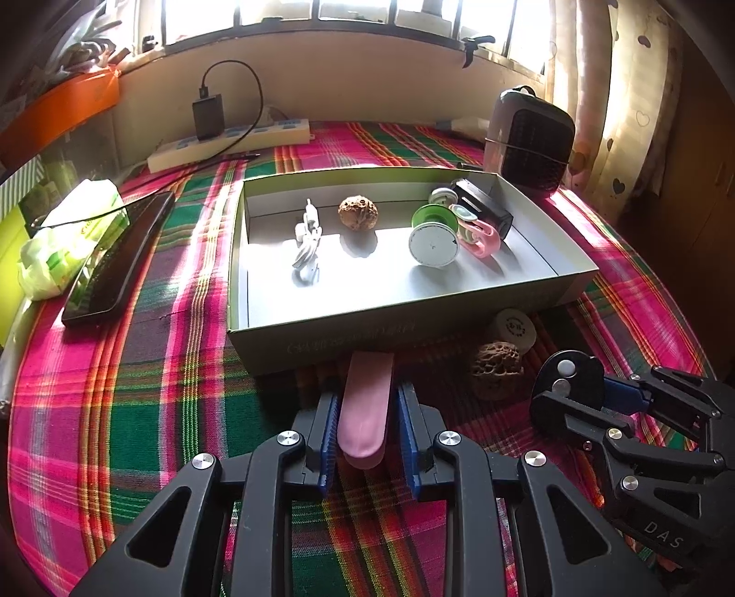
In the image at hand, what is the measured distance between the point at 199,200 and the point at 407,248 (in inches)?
8.36

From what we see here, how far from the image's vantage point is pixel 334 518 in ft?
0.303

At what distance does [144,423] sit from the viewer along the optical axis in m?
0.103

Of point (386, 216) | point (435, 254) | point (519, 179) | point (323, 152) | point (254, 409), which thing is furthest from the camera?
point (323, 152)

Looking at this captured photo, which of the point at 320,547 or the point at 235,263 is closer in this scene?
the point at 320,547

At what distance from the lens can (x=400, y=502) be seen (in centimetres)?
9.8

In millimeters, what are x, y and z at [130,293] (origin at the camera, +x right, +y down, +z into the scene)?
(-173, -13, 153)

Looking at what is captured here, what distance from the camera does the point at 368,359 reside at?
4.68 inches

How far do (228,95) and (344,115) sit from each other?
0.747 ft

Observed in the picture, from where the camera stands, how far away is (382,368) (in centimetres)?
11.6

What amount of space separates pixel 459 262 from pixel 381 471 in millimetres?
149

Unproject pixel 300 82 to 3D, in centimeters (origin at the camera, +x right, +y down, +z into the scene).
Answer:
(-11.9, -41.2, 37.4)

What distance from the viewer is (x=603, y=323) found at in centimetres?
17.5

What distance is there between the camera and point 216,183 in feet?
0.852

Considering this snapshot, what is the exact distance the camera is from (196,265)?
0.177 m

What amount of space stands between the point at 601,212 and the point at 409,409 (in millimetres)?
530

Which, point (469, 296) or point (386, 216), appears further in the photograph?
point (386, 216)

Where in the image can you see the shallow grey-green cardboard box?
(321,337)
